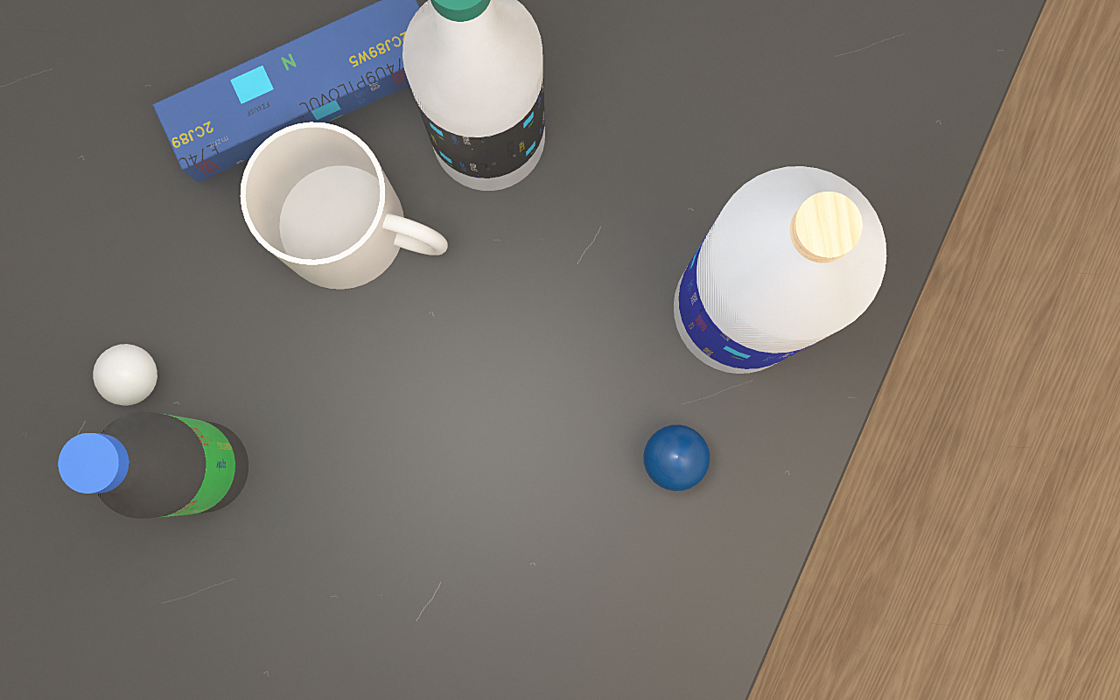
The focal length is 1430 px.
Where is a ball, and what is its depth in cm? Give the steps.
Pixel: (676, 458)
Opposite edges: (653, 481), (699, 434)
Span in the image = √((699 − 653)² + (481 − 434)²) = 66 px
Physical span ≈ 4.2 cm
Distance = focal length × physical span / span in the image = 1430 × 4.2 / 66 = 91.0 cm
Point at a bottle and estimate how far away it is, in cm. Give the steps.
Pixel: (157, 465)
Opposite edges: (153, 412), (153, 517)
Span in the image = 517 − 412 = 105 px
Physical span ≈ 5.8 cm
Distance = focal length × physical span / span in the image = 1430 × 5.8 / 105 = 79.0 cm
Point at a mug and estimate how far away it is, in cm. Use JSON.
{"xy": [328, 206], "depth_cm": 94.9}
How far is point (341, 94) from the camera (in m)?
0.919
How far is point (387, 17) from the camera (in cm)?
92.3
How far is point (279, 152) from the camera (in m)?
0.873
